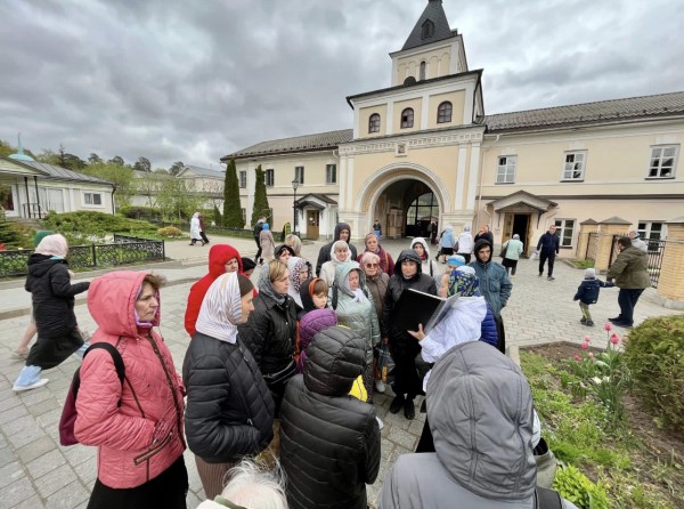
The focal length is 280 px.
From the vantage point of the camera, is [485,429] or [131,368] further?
[131,368]

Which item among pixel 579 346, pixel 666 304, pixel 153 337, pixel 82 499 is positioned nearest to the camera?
pixel 153 337

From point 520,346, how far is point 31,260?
22.0ft

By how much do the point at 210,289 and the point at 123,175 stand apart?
4908cm

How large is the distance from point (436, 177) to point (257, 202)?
50.7ft

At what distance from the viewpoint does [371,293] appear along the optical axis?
11.2ft

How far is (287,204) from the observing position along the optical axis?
26188 millimetres

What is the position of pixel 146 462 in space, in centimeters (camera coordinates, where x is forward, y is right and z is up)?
(145, -101, -107)

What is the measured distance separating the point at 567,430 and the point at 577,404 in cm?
69

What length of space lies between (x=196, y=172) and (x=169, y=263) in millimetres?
53472

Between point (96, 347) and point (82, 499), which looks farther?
point (82, 499)

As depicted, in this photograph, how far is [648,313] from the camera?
677cm

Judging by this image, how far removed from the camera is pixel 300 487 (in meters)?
1.47

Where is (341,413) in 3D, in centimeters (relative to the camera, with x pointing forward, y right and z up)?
(136, 0, -77)

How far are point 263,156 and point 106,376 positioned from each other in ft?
91.8

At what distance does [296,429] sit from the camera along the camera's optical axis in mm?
1448

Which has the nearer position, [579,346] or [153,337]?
[153,337]

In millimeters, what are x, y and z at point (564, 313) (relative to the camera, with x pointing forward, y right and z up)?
(6691, 5287, -1393)

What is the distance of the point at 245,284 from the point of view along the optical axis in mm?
1695

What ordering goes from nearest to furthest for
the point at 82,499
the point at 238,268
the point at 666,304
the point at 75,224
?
the point at 82,499
the point at 238,268
the point at 666,304
the point at 75,224

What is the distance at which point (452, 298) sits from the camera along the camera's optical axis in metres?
2.30

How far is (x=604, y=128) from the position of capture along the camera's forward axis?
50.7 ft

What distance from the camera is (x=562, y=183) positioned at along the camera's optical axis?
1662 cm
